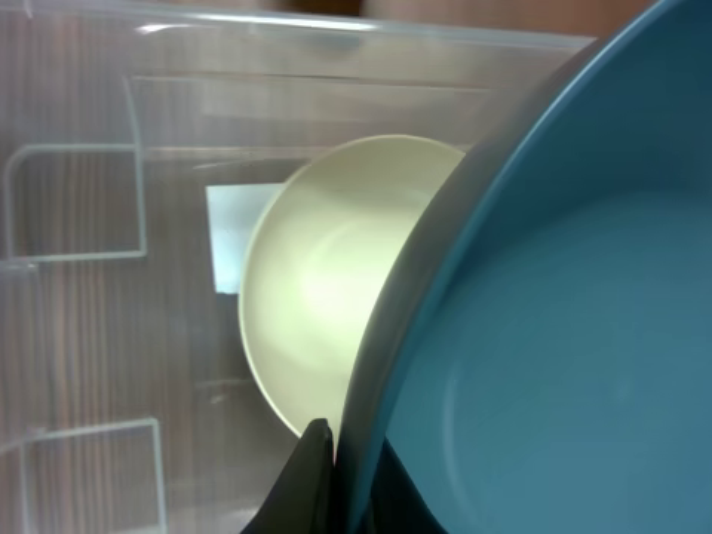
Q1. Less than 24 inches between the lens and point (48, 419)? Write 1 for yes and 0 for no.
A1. 1

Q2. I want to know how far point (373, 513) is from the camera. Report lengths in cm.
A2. 6.0

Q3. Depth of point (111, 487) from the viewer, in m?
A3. 0.290

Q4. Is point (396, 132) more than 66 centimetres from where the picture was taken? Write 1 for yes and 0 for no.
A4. 0

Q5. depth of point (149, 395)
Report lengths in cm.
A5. 29.9

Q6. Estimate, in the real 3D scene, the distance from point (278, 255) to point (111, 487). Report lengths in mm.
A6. 173

